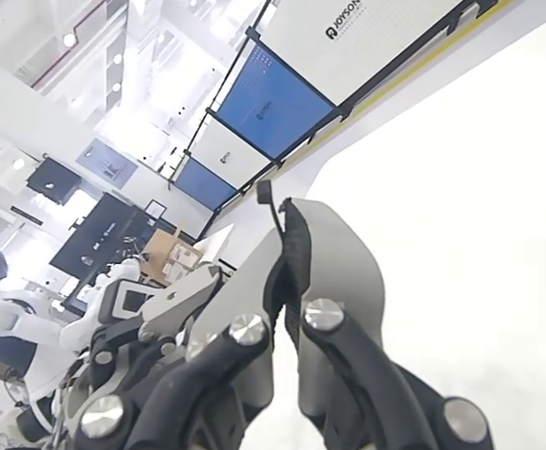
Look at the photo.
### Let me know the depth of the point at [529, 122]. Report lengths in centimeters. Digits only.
31.8

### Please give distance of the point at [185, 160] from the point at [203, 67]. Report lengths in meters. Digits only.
2.185

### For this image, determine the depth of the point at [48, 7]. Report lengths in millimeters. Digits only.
5766

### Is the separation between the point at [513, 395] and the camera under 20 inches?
yes

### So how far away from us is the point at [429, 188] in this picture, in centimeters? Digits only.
39.2

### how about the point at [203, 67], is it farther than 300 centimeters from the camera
yes

